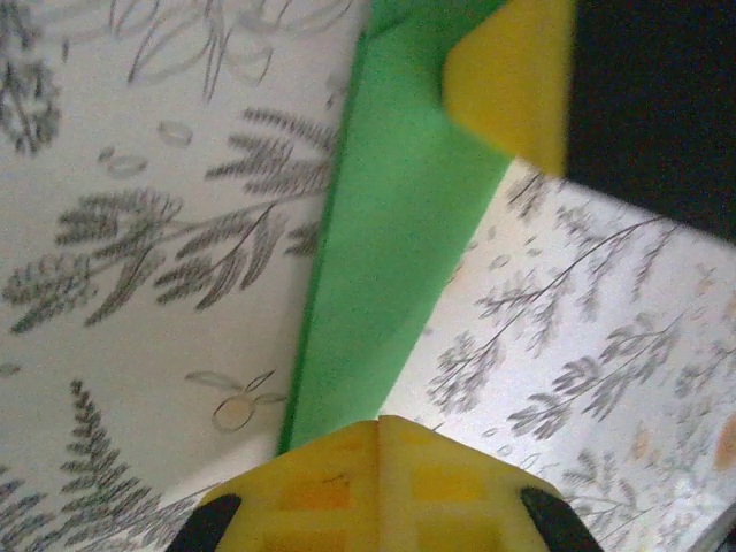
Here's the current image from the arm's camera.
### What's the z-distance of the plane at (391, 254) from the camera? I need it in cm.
11.0

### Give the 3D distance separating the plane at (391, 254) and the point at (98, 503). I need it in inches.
3.1

